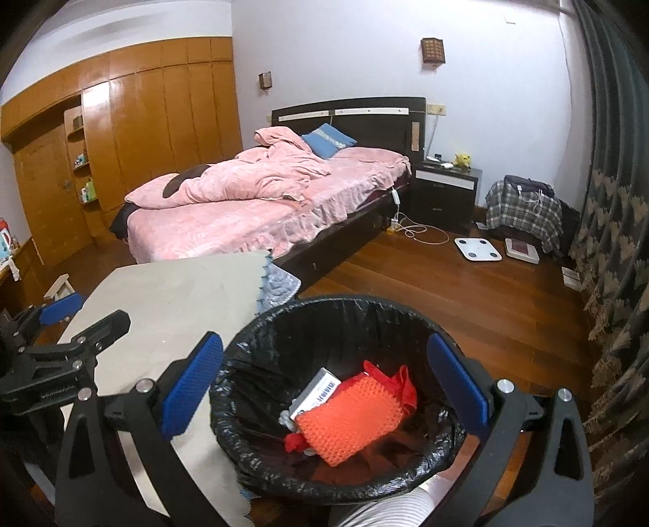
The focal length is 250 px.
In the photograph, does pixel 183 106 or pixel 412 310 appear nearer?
pixel 412 310

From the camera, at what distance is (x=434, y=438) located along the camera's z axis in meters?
0.205

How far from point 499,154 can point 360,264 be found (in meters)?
1.472

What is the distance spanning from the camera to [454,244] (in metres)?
1.581

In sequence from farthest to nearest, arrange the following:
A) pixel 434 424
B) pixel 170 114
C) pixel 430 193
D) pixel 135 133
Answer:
pixel 170 114 → pixel 135 133 → pixel 430 193 → pixel 434 424

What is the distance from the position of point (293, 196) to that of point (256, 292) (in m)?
0.757

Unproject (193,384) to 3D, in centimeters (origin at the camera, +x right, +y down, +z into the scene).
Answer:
(-5.1, 4.6, 7.8)

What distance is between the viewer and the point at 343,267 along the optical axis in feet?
4.745

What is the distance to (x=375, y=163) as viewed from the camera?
1.741m

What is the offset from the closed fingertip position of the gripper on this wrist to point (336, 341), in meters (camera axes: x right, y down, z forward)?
(0.018, 0.099, 0.305)

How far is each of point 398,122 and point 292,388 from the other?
2.193 meters

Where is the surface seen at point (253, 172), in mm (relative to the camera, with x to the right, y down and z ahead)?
(-364, -469, 1155)

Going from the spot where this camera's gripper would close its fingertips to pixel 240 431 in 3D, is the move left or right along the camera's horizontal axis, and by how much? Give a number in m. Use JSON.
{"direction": "left", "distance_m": 0.099}

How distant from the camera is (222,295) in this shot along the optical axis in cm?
49.2

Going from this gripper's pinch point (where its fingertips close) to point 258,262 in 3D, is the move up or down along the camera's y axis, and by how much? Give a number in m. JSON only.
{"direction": "up", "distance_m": 0.046}

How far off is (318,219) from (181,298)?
0.865 meters

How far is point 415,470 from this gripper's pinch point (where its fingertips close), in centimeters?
19.4

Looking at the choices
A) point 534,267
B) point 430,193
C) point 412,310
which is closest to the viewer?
point 412,310

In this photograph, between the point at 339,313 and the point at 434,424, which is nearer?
the point at 434,424

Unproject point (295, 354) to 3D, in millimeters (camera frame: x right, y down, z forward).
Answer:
(-54, 157, 421)

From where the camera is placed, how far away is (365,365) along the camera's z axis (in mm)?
409

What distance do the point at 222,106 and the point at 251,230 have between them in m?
3.212

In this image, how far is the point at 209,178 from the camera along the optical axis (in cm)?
123.2

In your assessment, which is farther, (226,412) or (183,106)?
(183,106)

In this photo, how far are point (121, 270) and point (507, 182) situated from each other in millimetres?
2241

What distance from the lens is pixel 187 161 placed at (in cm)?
287.1

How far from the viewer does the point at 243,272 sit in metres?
0.563
